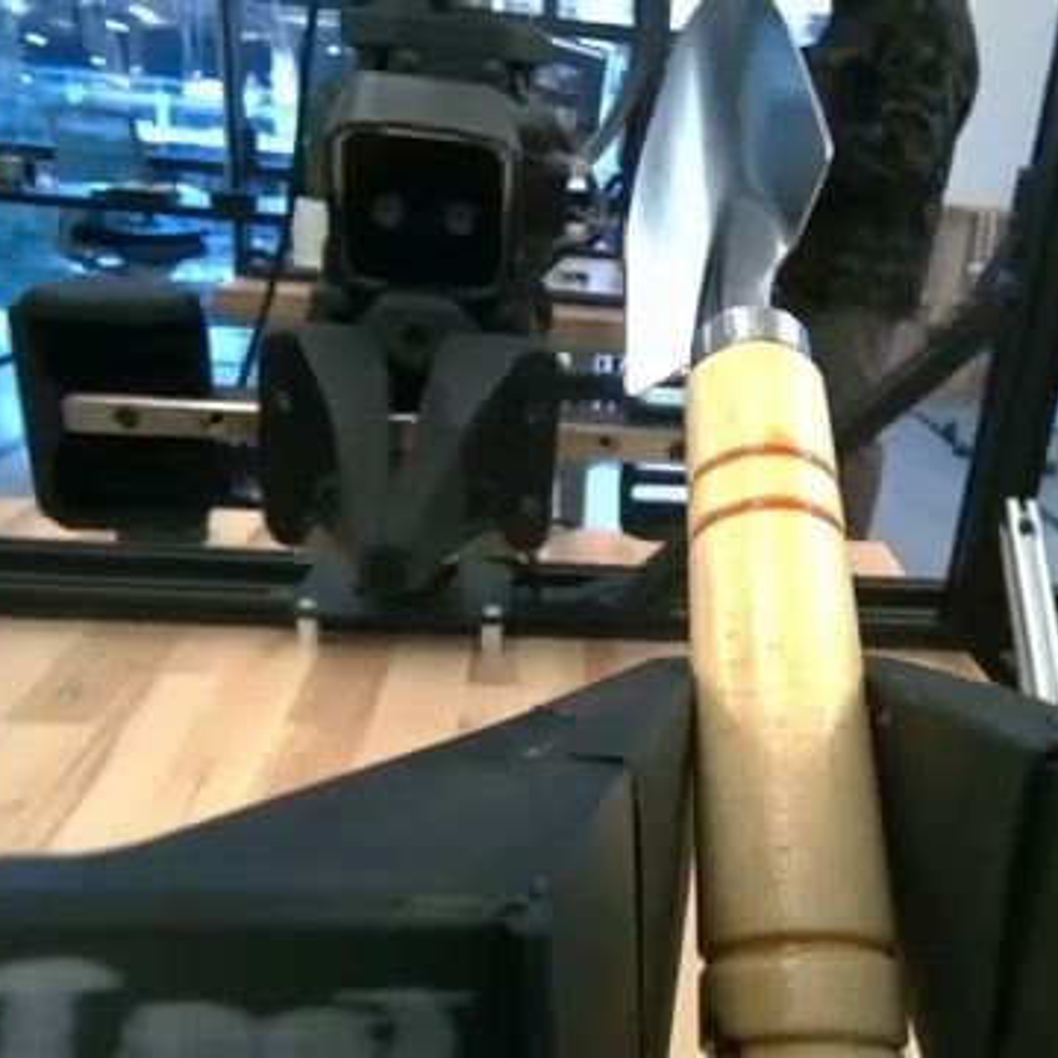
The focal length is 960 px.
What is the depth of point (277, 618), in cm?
57.1
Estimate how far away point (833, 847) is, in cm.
8.5
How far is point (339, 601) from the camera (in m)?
0.564
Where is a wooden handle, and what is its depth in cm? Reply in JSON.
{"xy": [803, 994], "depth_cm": 7.9}
